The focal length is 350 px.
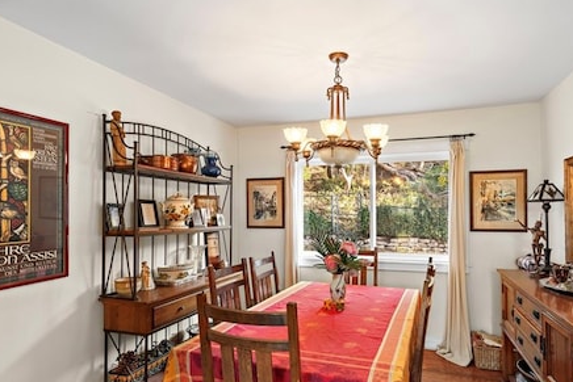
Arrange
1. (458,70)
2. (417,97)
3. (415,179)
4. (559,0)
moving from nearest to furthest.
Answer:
1. (559,0)
2. (458,70)
3. (417,97)
4. (415,179)

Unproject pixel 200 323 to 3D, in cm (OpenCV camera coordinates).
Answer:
(-33, 52, 137)

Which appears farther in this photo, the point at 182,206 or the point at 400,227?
the point at 400,227

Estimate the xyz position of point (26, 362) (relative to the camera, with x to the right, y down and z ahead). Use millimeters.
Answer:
(-1492, 1008, 2120)

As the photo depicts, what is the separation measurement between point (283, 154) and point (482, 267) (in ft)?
8.18

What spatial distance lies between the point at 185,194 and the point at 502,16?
2853 mm

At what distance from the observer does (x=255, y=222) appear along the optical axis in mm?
4252

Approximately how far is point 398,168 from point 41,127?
313 cm

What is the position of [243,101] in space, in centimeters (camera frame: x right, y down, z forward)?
(-38, -83, 338)

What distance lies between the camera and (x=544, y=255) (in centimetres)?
259

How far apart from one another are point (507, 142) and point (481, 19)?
1.88m

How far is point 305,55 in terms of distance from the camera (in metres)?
2.35

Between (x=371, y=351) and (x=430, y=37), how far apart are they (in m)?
1.80

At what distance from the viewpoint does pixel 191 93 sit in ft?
10.6

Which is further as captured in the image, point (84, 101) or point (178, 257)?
point (178, 257)

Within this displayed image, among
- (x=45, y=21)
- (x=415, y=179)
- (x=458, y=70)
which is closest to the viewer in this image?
(x=45, y=21)

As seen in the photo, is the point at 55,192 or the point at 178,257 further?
the point at 178,257

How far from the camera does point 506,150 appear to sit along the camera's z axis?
3277mm

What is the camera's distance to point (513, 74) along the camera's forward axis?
2555 millimetres

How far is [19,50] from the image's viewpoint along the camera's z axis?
7.18ft

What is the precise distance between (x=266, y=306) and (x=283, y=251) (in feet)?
6.04

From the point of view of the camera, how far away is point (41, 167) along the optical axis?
2.25 metres

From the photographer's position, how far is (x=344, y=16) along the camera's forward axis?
6.15ft
